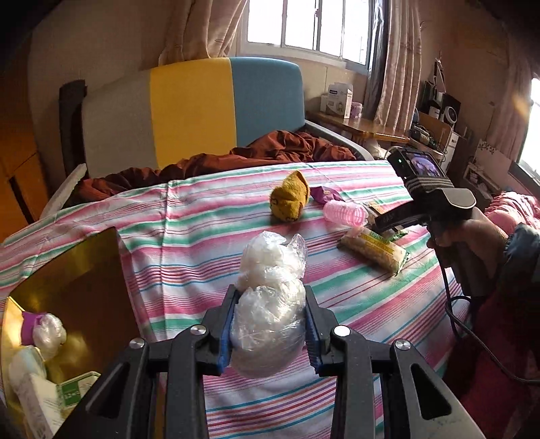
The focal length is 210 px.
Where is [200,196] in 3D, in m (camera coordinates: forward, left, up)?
(0.372, 0.128, 0.076)

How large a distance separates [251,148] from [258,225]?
0.39 metres

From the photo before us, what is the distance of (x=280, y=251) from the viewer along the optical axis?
111mm

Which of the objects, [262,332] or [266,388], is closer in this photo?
[262,332]

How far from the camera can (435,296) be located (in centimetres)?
22.3

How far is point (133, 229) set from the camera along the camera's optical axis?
295 mm

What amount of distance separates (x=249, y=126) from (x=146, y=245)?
81.2 cm

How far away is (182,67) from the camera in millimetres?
636

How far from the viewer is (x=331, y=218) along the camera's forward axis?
324mm

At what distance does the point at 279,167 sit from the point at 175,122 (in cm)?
60.4

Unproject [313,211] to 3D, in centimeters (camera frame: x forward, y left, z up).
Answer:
(36.0, -7.9, 4.4)

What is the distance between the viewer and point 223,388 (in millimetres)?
149

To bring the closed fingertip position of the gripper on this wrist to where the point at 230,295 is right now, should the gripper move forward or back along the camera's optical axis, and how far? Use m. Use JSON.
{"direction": "back", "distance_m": 0.030}

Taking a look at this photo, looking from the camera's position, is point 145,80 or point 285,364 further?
point 145,80

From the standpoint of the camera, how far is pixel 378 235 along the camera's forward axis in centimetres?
29.3

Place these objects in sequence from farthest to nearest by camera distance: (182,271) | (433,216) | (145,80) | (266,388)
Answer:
(145,80) > (182,271) > (433,216) > (266,388)

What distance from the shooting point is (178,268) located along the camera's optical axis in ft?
0.81

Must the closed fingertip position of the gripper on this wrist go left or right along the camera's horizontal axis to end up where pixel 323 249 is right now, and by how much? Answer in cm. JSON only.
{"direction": "right", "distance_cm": 7.8}

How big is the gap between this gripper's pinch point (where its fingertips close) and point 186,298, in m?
0.14

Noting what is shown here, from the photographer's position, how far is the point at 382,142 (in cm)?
106.1

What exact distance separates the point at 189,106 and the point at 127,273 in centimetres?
83.5

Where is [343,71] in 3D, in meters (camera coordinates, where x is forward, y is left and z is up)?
(1.112, -0.556, 1.233)

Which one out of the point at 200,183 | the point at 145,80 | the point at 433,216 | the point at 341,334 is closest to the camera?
the point at 341,334

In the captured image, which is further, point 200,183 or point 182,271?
point 200,183

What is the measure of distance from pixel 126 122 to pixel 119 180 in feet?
1.47

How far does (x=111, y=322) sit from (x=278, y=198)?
29.3cm

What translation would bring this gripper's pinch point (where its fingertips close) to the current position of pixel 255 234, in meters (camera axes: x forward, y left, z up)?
(0.174, 0.019, 0.038)
